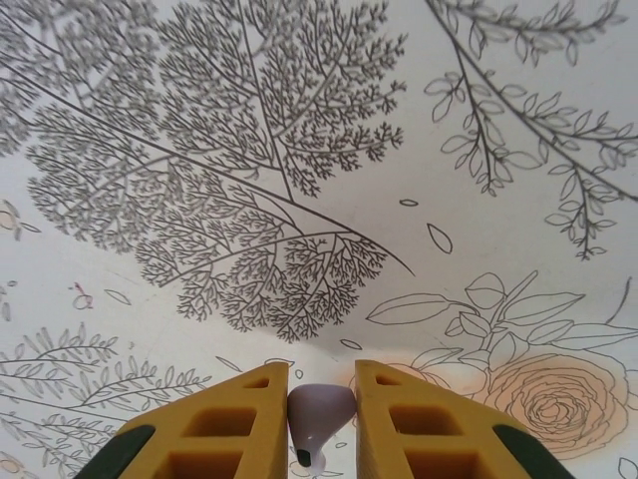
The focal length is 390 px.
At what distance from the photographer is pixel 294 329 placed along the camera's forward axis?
0.349ft

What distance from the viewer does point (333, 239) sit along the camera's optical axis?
0.094 m

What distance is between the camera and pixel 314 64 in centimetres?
7.9

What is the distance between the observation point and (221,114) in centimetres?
8.6

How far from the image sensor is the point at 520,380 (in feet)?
0.336

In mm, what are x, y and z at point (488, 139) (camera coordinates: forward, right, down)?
(80, 34, -20)

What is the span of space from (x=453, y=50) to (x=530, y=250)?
4.7 cm

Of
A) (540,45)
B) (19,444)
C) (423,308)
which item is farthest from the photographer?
(19,444)

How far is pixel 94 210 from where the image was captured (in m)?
0.100

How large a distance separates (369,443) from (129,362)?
0.090m

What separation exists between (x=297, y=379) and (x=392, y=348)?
0.030 m

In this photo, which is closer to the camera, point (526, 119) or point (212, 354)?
point (526, 119)

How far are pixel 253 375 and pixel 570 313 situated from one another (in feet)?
0.246

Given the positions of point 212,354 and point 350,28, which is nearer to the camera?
point 350,28

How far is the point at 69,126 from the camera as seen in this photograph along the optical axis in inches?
3.62

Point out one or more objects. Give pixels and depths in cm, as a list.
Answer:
- pale purple earbud (319, 427): 9.0 cm
- desk (299, 149): 8.6 cm

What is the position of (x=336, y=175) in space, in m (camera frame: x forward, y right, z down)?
(0.087, 0.004, -0.014)

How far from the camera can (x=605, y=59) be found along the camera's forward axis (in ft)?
0.234
